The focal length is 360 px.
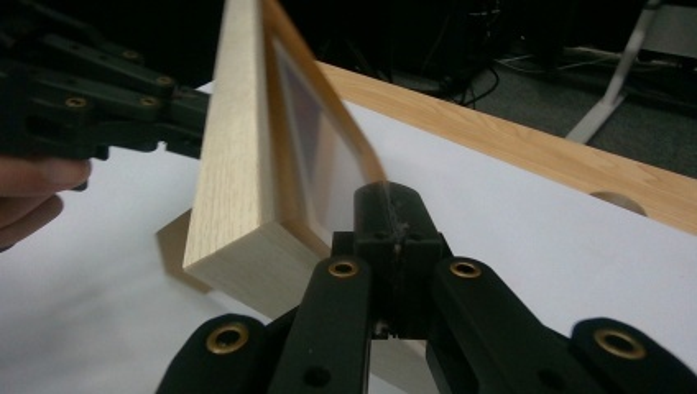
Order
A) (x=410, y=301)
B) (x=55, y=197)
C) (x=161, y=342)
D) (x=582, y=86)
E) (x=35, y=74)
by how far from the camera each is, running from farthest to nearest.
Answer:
(x=582, y=86) → (x=161, y=342) → (x=55, y=197) → (x=35, y=74) → (x=410, y=301)

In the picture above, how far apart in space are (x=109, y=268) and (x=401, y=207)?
1.040 ft

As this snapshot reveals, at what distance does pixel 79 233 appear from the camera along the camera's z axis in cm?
34.7

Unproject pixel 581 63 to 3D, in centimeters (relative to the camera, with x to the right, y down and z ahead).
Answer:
(105.2, -60.3, 159.9)

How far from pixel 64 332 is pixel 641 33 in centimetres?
169.3

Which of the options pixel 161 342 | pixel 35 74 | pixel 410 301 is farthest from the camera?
pixel 161 342

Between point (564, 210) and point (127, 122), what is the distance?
1.049 ft

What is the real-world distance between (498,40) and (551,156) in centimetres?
160.5

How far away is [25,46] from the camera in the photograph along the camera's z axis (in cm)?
13.4

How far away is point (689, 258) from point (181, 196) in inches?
17.33

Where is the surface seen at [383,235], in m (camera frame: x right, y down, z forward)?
(0.008, 0.009, 0.081)

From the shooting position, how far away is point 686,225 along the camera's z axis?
0.986 ft

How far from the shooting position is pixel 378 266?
8.0 cm

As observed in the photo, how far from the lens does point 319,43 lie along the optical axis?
61.00 inches

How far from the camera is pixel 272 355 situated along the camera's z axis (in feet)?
0.198

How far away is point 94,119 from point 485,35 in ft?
6.270

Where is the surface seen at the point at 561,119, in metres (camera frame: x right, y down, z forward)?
(0.858, -0.312, 1.427)

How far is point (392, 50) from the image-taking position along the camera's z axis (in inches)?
59.24

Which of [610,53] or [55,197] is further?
[610,53]

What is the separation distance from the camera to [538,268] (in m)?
0.267

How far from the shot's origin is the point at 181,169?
1.327 ft

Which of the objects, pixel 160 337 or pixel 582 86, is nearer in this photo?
pixel 160 337

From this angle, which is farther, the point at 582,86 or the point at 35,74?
the point at 582,86
